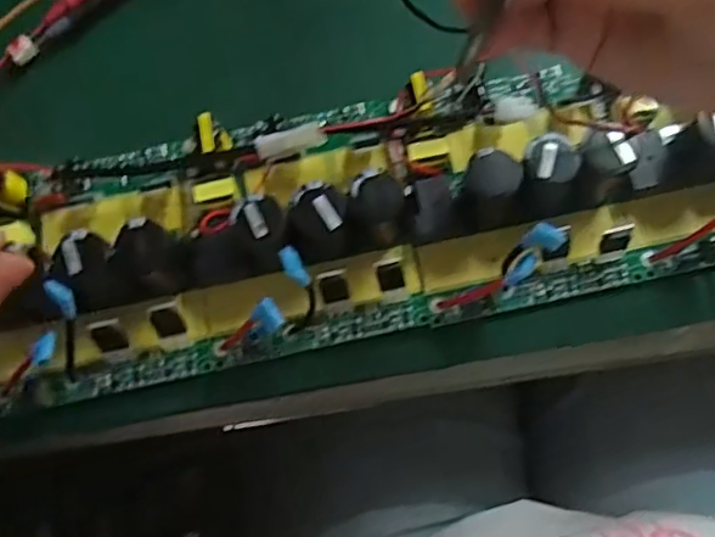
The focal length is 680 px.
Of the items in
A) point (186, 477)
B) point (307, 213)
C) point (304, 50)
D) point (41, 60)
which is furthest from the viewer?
point (186, 477)

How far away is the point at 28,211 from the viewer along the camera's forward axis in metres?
0.406

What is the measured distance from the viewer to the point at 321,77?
0.490m

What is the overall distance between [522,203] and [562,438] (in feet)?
0.923

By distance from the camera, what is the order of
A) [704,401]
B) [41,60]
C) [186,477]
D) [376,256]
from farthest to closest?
[186,477] > [704,401] > [41,60] > [376,256]

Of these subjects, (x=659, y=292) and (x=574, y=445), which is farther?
(x=574, y=445)

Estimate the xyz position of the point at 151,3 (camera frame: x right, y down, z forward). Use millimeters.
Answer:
(-139, -179, 453)

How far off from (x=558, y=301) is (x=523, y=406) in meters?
0.219

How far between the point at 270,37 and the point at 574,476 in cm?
41.8

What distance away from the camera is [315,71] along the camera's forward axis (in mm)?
488

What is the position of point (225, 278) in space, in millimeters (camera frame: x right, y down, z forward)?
(-72, 5, 376)

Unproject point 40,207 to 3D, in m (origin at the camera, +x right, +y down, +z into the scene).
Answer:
(-0.187, -0.036, 0.407)

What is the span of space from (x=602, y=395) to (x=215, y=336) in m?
0.336

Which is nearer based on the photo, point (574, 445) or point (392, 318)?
point (392, 318)

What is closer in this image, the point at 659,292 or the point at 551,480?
the point at 659,292

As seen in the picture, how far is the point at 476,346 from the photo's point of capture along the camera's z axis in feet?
1.254

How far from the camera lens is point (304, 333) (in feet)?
1.260

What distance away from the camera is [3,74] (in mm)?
426

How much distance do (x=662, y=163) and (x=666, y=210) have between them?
0.030m

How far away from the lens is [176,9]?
46.0 centimetres

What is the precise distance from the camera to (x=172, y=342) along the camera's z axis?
1.249 ft

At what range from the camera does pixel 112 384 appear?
1.267ft

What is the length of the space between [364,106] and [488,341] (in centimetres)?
15.8
